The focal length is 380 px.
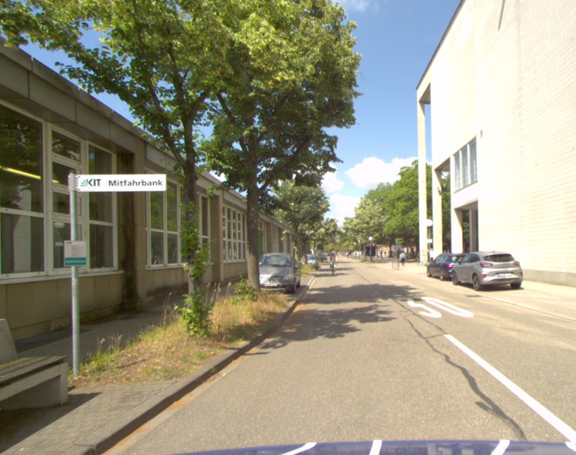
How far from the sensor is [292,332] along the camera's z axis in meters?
8.38

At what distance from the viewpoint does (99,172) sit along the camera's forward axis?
11348 mm

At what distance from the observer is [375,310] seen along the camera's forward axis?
10.5m

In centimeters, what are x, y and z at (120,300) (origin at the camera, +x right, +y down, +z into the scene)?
(-414, 195, 1111)

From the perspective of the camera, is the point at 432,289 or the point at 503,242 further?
the point at 503,242

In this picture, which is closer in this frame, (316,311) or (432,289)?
(316,311)

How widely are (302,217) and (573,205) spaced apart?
54.0 feet

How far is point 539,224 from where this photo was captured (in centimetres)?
1477

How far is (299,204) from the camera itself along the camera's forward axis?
85.5 feet

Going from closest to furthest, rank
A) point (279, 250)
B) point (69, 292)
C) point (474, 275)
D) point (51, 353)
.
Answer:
point (51, 353)
point (69, 292)
point (474, 275)
point (279, 250)

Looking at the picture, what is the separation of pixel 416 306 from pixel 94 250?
9.03 metres

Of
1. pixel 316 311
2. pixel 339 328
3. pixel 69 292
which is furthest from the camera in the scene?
pixel 316 311

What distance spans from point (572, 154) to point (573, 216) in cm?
244

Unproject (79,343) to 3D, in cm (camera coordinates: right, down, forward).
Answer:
(-371, 220, 805)

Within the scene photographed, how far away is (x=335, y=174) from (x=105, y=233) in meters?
6.22

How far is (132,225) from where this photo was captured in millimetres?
11247

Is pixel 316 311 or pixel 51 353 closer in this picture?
pixel 51 353

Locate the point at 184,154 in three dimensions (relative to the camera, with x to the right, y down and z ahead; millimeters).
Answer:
(-1549, -1164, 6805)

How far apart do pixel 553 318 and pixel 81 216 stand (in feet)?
37.9

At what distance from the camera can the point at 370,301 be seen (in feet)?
41.2

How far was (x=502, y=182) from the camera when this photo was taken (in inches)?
733

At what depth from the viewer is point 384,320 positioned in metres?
8.96

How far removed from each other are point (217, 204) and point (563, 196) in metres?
15.2
